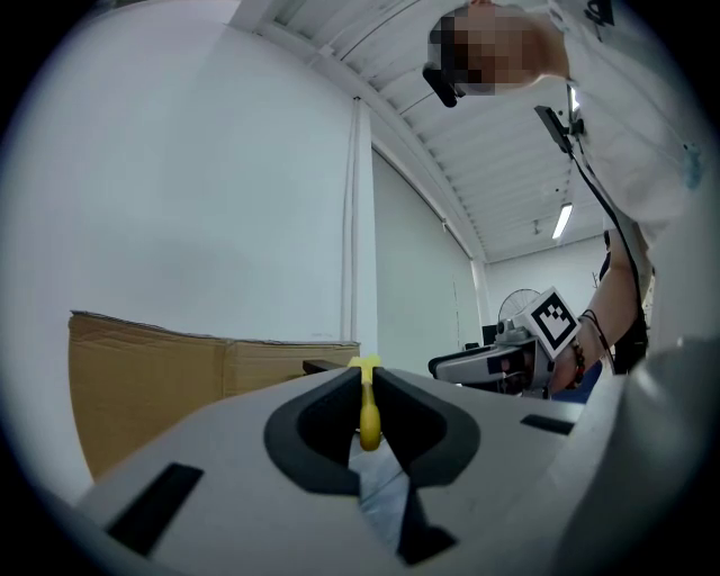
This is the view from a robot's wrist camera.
Input: Which is more close to camera, the surface at (x=209, y=225) or the surface at (x=413, y=278)? Reply in plain English.
Output: Between the surface at (x=413, y=278) and the surface at (x=209, y=225), the nearer to the camera turns out to be the surface at (x=209, y=225).
Input: Tell me the distance from the viewpoint to the surface at (x=401, y=381). Answer in mm. No need to be exact. Reply in plain English.
Output: The camera sees the surface at (x=401, y=381) at a depth of 83 millimetres.
Input: Quick one: how much further out is the surface at (x=430, y=326) than the surface at (x=341, y=165)? Answer in mm. No need to be exact. Reply in plain English.
Output: Subtracting the depth of the surface at (x=341, y=165) from that of the surface at (x=430, y=326) gives 750 millimetres.
Input: How far away does the surface at (x=446, y=385) sit from the point where this was shot? Answer in mm. No need to be exact. Reply in plain English.
Output: The distance between the lens and the surface at (x=446, y=385) is 74 millimetres.
